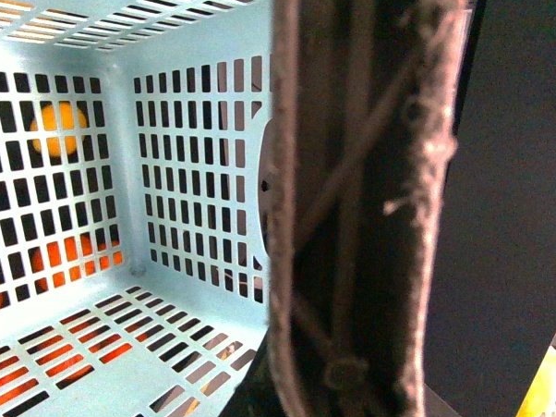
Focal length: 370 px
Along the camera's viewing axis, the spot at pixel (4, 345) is 26.9 cm out.
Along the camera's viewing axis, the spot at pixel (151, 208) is 33.3 cm out.
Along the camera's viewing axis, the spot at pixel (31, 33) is 23.0 cm out.
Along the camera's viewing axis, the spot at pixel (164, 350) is 27.1 cm out.
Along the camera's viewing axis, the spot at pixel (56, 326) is 28.7 cm out.
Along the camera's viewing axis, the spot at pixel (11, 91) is 25.4 cm out.
